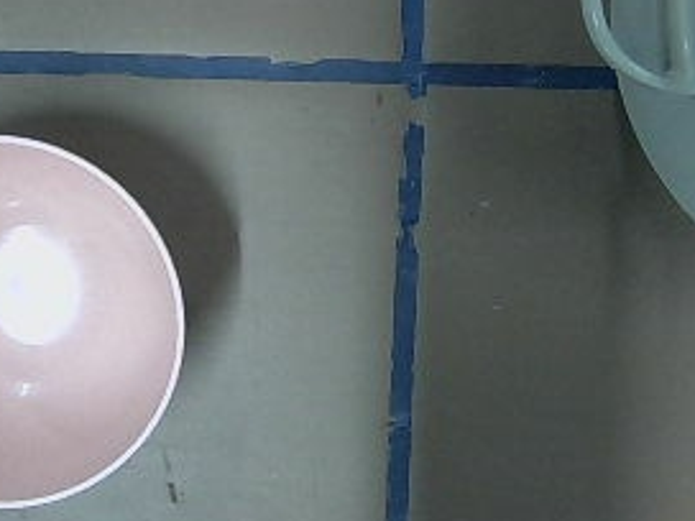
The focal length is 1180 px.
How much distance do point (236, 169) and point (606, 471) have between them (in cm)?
21.4

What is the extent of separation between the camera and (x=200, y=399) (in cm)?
53.8

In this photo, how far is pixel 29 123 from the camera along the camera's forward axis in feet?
1.689

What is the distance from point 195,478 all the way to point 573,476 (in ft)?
0.559

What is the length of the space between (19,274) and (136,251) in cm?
5.9

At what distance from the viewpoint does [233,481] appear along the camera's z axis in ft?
1.789

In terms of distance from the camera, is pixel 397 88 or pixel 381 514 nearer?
pixel 397 88

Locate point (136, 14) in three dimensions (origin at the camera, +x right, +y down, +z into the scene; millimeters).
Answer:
(-92, -108, 508)

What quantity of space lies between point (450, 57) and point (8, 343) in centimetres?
23.4

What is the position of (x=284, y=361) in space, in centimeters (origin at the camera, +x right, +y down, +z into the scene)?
(-2.8, 4.5, 53.6)

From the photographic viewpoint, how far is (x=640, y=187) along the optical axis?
1.730 feet

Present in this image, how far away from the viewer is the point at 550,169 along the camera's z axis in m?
0.525

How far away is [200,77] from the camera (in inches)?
20.21

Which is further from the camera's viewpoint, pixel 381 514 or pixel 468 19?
pixel 381 514

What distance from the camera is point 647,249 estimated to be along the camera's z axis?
0.532 metres

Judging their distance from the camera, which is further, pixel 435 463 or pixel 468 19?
pixel 435 463

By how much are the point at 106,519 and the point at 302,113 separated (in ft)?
0.680

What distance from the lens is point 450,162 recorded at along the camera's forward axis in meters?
0.523

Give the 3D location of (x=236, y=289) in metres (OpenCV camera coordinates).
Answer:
(-0.050, 0.013, 0.530)

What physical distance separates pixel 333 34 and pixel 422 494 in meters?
0.211

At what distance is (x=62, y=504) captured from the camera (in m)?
0.545
